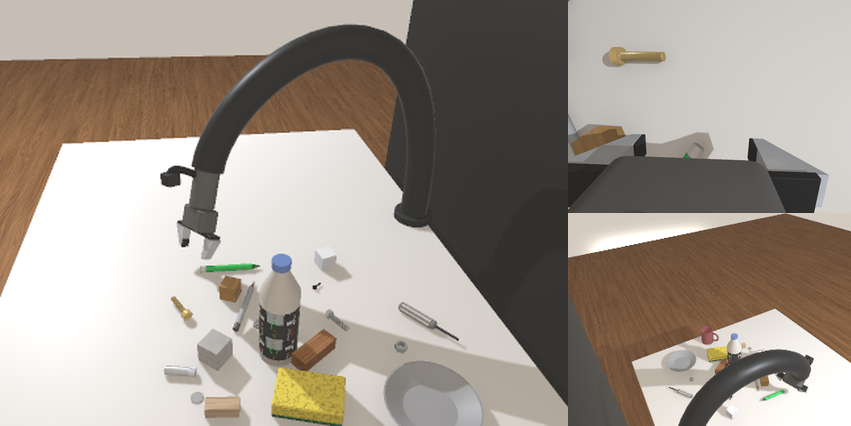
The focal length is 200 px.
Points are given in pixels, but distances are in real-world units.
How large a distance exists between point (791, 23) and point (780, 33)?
0.01 meters

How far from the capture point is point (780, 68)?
18.2 centimetres

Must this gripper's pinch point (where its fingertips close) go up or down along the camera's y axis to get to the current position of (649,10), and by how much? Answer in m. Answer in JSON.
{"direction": "up", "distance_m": 0.136}

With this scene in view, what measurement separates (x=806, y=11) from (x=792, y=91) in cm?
7.6

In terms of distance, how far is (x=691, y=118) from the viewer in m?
0.20

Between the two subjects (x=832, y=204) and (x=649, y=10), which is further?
(x=649, y=10)

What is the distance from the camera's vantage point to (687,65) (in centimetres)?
20.4

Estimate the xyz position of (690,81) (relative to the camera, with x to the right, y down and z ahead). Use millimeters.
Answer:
(-20, -25, 201)

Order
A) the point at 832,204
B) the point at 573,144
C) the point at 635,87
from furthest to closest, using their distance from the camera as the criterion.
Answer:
the point at 635,87 → the point at 573,144 → the point at 832,204

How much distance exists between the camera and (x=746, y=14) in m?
0.20

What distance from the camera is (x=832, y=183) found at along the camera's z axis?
0.534 feet

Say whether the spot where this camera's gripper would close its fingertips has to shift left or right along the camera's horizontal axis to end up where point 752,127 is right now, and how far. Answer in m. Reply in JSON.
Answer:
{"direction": "right", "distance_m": 0.049}

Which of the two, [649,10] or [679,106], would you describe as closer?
[679,106]

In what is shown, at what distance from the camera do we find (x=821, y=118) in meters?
0.17

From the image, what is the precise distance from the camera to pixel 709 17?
0.670 ft

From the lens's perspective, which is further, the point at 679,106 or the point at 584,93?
the point at 584,93

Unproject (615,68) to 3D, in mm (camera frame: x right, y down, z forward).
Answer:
(-106, -42, 223)

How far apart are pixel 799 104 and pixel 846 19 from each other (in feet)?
0.28

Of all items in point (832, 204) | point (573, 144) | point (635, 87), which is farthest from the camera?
point (635, 87)

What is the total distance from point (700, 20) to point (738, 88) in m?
0.08

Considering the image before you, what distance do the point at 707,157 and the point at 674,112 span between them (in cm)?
5.6

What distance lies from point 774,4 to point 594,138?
0.695 feet

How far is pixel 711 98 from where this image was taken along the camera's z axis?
7.63 inches

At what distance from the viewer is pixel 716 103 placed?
0.19 metres

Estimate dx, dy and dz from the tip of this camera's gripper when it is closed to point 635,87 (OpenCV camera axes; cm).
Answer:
(-7.2, -4.9, 7.1)

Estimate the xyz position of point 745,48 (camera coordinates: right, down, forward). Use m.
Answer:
(0.035, -0.056, 0.192)

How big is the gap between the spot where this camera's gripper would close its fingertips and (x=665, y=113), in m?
0.07
